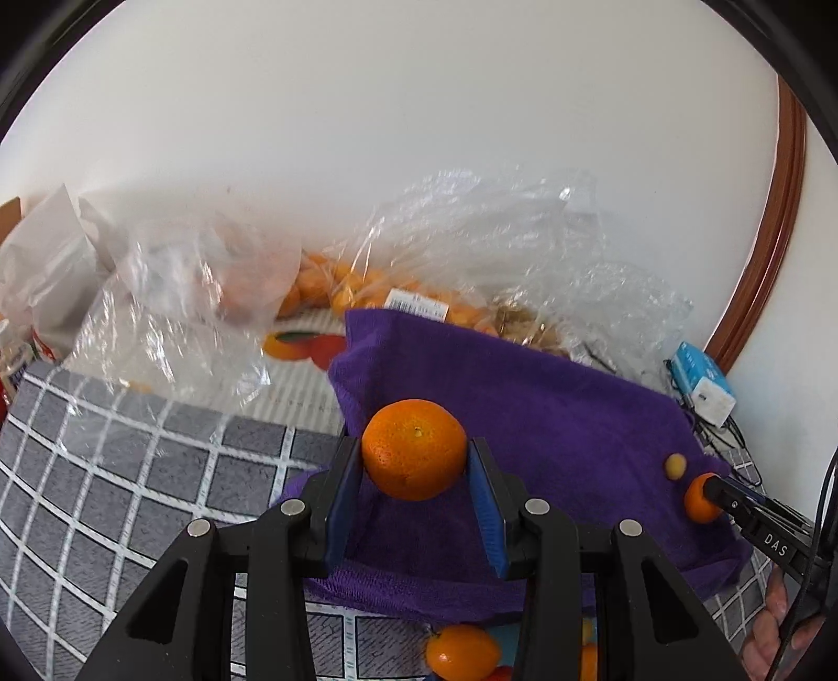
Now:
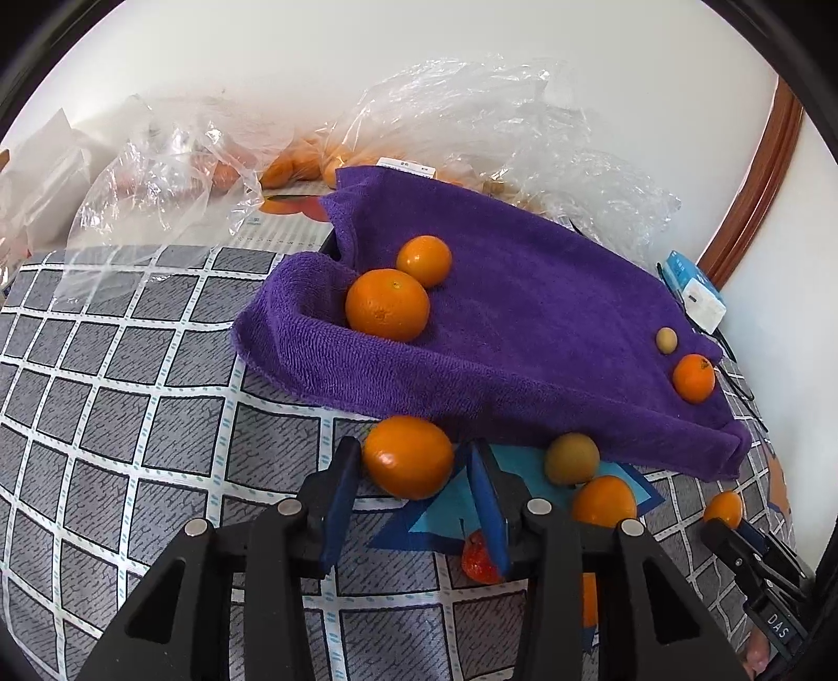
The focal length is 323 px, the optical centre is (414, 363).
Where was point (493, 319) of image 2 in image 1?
hidden
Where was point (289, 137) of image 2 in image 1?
[294, 267]
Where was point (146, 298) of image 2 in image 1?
[158, 467]
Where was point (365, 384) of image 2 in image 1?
[384, 601]
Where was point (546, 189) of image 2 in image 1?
[561, 316]
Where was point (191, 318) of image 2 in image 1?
[208, 503]
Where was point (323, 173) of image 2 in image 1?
[332, 303]
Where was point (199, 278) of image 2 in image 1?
[210, 454]
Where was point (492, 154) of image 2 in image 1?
[507, 276]
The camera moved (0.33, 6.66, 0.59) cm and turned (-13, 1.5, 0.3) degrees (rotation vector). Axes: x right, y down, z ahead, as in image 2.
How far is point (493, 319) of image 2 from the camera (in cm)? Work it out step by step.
Same point in image 1: hidden, so can't triangulate
Depth by eye ~ 19.4 cm
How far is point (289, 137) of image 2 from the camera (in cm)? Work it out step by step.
Same point in image 1: (294, 267)
Lens distortion: too large to triangulate
Depth by eye ~ 22.2 cm
